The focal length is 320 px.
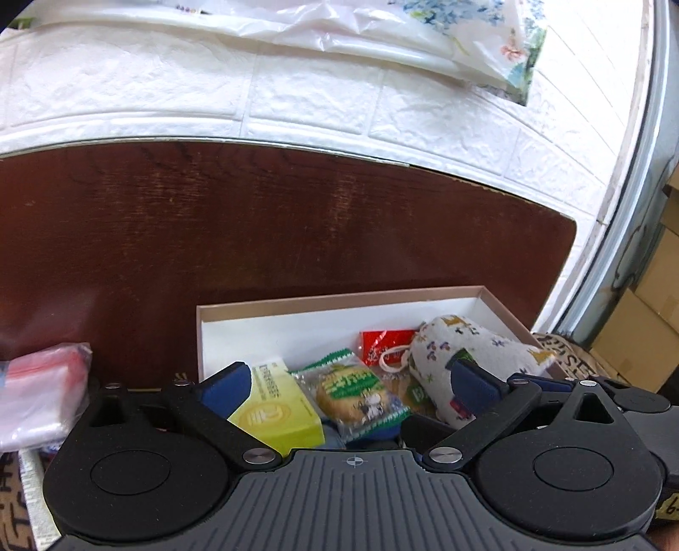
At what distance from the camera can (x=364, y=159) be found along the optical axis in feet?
0.721

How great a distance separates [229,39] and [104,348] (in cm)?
25.9

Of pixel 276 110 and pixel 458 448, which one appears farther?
pixel 276 110

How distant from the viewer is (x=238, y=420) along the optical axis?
0.598 ft

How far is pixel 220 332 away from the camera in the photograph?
23.3 centimetres

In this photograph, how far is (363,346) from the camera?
0.302 m

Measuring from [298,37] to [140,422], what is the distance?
0.218 meters

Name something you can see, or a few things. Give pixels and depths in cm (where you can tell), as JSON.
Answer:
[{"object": "yellow-green packet", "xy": [276, 402], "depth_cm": 20.3}, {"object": "red sachet", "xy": [384, 343], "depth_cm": 31.1}, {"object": "white patterned pouch", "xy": [471, 354]}, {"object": "shallow box", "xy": [339, 315], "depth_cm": 27.9}, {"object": "white brick wall", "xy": [297, 84], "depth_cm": 19.3}, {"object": "green cookie packet", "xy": [354, 392], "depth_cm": 21.3}]

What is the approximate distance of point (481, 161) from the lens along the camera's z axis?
30.6cm

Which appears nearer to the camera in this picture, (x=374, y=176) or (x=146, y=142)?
(x=146, y=142)

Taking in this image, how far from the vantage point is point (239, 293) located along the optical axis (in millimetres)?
237

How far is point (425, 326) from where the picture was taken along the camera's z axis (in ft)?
0.964

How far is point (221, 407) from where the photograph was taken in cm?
10.3

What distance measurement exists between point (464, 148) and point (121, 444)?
340 mm

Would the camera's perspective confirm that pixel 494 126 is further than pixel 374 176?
Yes

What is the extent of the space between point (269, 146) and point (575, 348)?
62.2 centimetres

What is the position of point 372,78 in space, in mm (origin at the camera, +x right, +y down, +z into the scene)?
(16, -167, 211)

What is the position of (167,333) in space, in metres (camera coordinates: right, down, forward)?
(-0.151, 0.037, 0.227)
